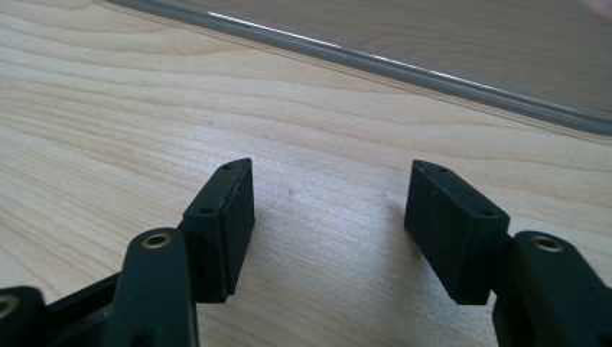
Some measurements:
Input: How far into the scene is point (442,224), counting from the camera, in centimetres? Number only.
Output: 7.8
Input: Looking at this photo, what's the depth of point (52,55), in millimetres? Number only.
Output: 150
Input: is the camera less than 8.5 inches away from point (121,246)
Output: Yes
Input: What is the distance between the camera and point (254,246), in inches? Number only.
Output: 4.2
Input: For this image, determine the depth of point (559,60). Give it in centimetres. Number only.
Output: 15.2
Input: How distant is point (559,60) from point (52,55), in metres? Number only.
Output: 0.245
